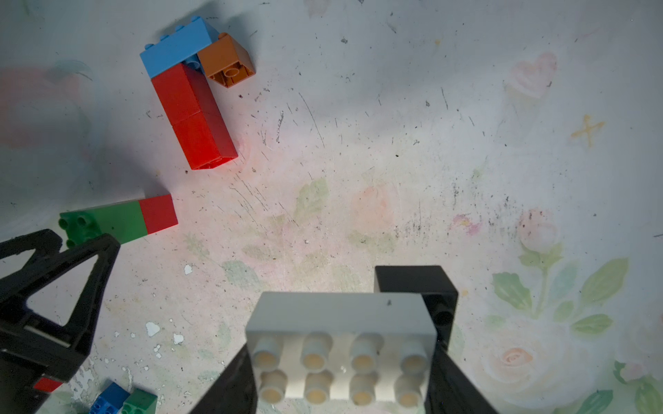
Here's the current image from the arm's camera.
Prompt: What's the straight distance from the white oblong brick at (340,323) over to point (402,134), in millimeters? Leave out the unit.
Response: 191

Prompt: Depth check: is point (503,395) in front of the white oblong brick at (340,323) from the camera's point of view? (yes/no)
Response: No

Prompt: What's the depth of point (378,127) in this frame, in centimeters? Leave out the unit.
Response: 22.2

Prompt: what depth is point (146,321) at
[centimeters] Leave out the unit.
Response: 29.7

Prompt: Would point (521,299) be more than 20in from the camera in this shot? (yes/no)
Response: No

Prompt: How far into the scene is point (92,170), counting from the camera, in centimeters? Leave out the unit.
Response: 26.2

